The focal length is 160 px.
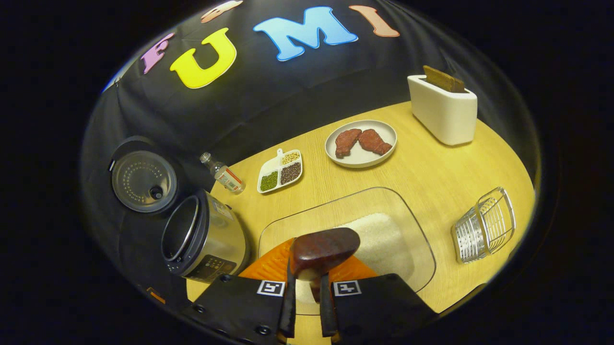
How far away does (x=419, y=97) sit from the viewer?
0.993ft

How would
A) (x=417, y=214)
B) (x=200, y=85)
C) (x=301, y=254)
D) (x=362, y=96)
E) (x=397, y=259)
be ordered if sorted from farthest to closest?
(x=362, y=96) > (x=200, y=85) > (x=417, y=214) > (x=397, y=259) > (x=301, y=254)

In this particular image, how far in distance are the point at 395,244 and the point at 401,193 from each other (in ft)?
0.403

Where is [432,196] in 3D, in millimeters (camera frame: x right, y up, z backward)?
(250, -48, -230)

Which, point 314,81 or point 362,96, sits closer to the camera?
point 314,81

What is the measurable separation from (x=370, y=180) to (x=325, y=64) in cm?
56.9

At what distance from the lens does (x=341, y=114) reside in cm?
67.2

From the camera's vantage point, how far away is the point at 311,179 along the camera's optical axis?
42.9 cm

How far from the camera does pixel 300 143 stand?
1.982 feet

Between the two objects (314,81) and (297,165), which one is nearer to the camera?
(297,165)

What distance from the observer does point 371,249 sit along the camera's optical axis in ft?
0.720

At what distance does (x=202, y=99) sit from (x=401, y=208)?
2.726ft

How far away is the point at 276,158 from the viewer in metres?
0.560

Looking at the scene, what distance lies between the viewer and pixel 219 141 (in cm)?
64.7

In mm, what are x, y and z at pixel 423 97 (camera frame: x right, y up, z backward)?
(318, 244, -275)

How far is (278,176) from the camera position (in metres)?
0.475

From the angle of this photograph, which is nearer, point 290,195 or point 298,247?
point 298,247

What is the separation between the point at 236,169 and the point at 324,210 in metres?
0.545

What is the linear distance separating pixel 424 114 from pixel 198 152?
98.6 cm

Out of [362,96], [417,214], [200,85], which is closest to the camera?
[417,214]

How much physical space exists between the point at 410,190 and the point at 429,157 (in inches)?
5.00

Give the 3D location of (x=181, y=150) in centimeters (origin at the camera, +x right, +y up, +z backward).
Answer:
(-69.4, 15.3, -60.5)

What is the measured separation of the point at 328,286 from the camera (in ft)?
0.216
